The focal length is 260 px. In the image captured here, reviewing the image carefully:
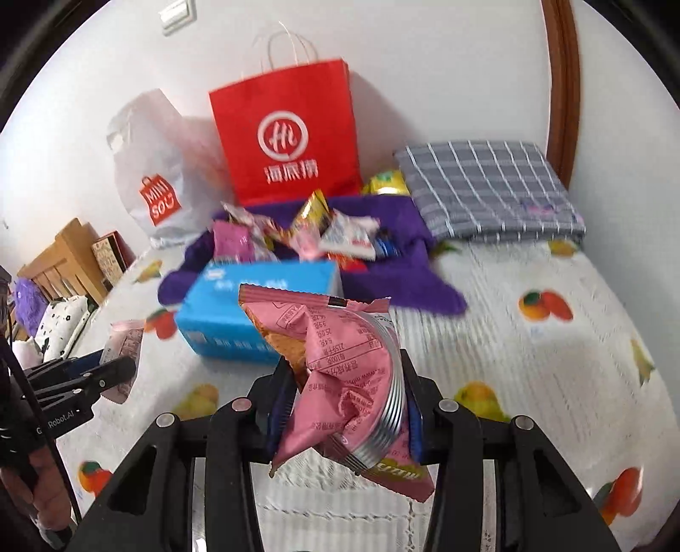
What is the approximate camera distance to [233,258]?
0.303 m

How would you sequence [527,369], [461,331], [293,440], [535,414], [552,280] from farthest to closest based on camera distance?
[552,280], [461,331], [527,369], [535,414], [293,440]

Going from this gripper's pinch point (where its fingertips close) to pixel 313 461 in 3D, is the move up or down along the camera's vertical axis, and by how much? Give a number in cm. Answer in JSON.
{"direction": "down", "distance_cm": 9.1}

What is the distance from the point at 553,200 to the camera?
36.0 cm

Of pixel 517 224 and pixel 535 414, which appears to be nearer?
pixel 535 414

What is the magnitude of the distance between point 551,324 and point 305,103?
1.457 feet

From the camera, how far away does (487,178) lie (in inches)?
15.67

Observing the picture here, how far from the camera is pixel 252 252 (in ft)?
1.018

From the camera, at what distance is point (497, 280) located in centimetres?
28.3

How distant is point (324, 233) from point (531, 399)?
0.307 meters

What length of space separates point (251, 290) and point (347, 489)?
5.91 inches

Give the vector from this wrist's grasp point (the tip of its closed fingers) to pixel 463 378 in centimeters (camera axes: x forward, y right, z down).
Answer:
(7.0, 10.0, 4.1)

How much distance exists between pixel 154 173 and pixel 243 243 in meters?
0.275

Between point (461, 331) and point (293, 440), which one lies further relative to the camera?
point (461, 331)

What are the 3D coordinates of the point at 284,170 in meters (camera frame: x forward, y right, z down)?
(0.404, -0.103, -0.202)

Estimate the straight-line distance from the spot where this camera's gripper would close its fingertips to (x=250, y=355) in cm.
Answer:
13.6

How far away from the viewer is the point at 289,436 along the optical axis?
7.2 centimetres

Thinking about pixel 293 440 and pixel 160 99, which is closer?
pixel 293 440

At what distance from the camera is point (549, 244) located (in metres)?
0.327

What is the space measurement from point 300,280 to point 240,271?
0.071m

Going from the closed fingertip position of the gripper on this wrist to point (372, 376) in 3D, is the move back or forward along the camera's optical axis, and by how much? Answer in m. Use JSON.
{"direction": "back", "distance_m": 0.048}

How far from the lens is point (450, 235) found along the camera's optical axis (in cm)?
32.9

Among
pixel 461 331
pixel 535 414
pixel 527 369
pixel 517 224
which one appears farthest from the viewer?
pixel 517 224

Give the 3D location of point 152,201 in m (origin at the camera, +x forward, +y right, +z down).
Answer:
(0.399, -0.388, -0.176)

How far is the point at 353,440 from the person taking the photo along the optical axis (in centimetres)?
7.1

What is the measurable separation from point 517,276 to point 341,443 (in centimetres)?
31.3

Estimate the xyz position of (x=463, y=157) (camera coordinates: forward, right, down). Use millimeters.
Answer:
(414, 222, -248)
